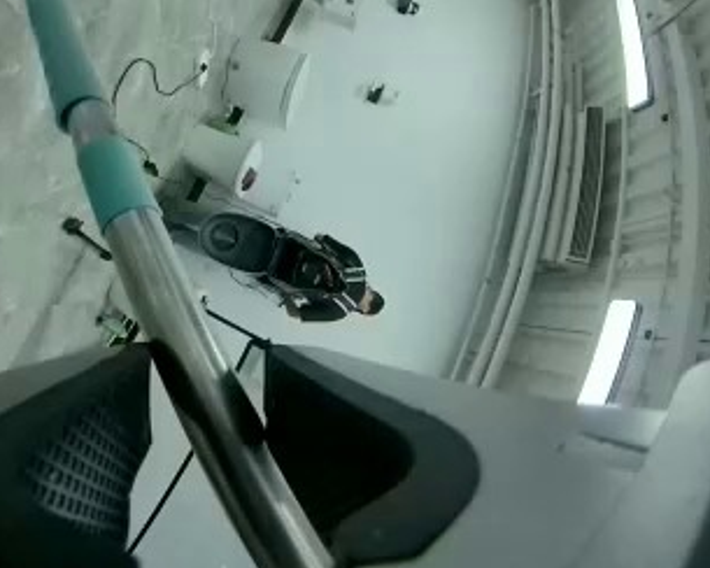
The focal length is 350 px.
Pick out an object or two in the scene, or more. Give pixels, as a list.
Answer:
- teal sleeve (80, 91)
- pole (208, 389)

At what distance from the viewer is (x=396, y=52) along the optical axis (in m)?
2.940

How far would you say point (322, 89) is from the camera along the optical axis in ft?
9.033

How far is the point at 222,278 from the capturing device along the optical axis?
8.498ft

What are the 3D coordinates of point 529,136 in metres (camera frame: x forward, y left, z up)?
(3.302, -1.746, 1.278)

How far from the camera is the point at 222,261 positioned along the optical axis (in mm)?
1841

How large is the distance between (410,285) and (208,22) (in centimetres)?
241.1

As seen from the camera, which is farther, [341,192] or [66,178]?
[341,192]

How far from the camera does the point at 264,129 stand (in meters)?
2.627

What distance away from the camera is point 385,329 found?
2.986 meters

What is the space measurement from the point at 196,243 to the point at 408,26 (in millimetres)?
2892

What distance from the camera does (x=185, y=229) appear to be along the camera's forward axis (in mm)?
1907

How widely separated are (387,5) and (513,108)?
5.163ft

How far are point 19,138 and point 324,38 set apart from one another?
297.3 cm

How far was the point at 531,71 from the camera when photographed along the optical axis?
130.08 inches

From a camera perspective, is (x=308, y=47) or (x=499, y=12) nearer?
(x=308, y=47)

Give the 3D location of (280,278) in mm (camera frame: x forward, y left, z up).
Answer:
(1959, 401, 24)

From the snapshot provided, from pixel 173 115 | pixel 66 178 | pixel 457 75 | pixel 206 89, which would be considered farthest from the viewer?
pixel 457 75
